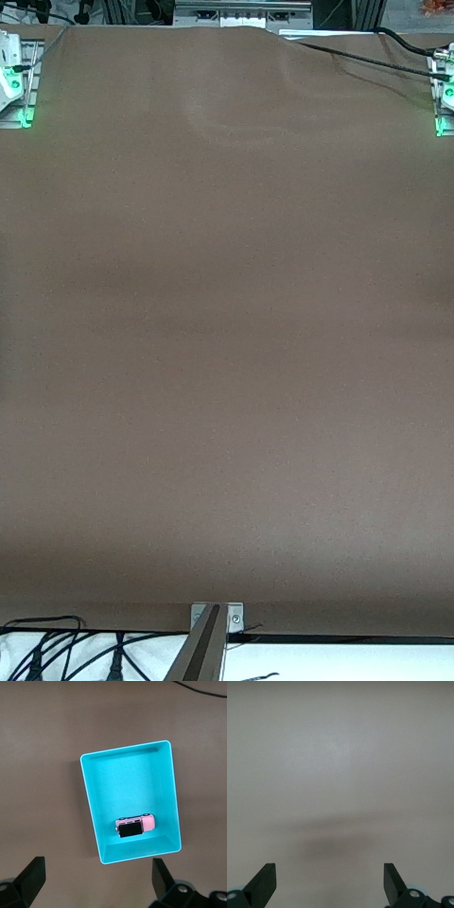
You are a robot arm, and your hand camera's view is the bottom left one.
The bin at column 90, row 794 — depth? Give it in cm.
Roughly 50.6cm.
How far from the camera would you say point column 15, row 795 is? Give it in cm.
Depth: 58.5cm.
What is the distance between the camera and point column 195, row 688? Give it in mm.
About 545mm from the camera.
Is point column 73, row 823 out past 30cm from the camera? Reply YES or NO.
YES.
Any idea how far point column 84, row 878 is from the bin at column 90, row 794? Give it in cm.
Around 33.1cm, point to point.
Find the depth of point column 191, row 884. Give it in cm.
Looks like 65.9cm.
